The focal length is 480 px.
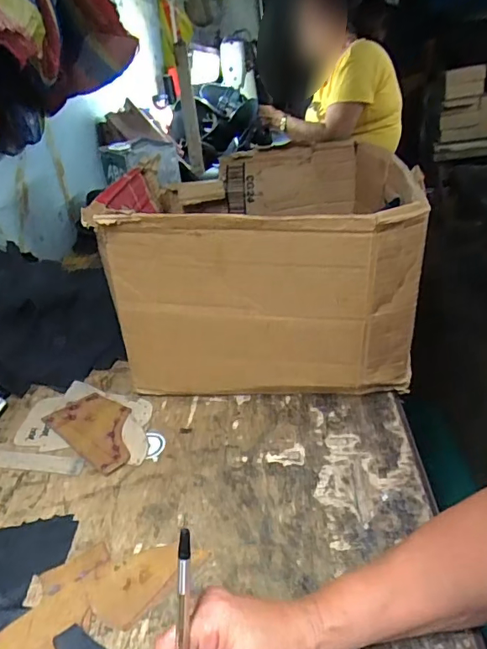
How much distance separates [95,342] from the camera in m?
0.715

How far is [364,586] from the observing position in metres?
0.326

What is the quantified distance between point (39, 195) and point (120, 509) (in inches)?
30.27

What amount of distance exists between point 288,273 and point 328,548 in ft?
0.842

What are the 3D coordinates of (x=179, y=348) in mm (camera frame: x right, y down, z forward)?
(-75, 28, 557)

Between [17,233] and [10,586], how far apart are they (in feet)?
2.266

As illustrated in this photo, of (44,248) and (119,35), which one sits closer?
(119,35)

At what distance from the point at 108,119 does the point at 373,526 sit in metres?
1.231

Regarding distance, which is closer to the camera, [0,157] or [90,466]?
[90,466]

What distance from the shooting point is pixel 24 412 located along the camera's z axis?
0.617 m

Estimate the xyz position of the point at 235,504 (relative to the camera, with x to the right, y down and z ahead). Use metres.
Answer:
(-0.008, 0.172, 0.460)

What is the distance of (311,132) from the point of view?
1.539 meters

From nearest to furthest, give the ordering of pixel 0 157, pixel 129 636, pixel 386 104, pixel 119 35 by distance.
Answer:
pixel 129 636, pixel 119 35, pixel 0 157, pixel 386 104

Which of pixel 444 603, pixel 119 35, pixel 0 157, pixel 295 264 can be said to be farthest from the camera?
pixel 0 157

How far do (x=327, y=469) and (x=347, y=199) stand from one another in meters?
0.472

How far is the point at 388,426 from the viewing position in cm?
52.9

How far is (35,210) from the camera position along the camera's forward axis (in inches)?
39.26

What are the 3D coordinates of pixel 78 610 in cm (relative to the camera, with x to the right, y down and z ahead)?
(-13.1, 22.8, 38.2)

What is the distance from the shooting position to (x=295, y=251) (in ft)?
1.551

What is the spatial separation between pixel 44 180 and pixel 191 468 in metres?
0.776

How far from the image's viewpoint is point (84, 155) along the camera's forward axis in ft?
4.180

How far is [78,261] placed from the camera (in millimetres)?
1064

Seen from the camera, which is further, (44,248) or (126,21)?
(126,21)
